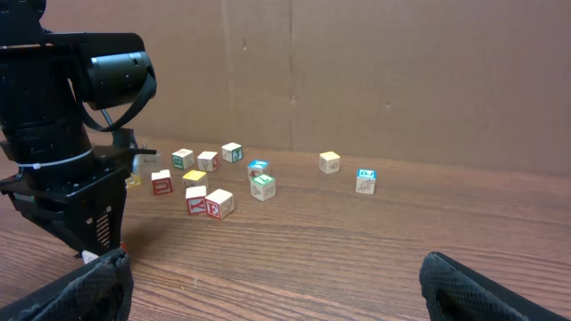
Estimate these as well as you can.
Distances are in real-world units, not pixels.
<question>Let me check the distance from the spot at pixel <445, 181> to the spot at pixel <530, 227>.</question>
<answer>approx 0.139 metres</answer>
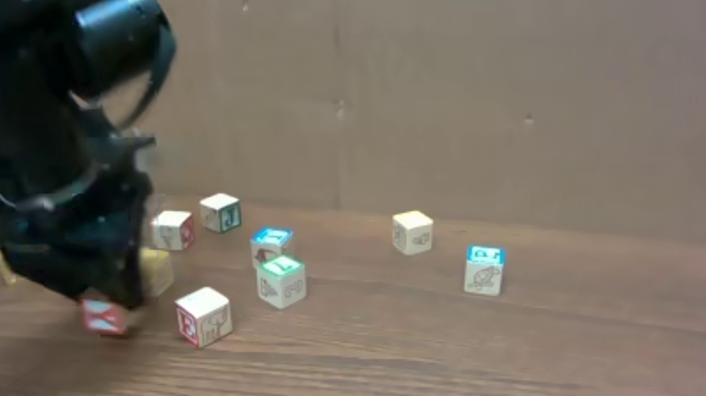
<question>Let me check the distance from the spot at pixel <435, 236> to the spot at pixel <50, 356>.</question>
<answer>approx 0.366 metres</answer>
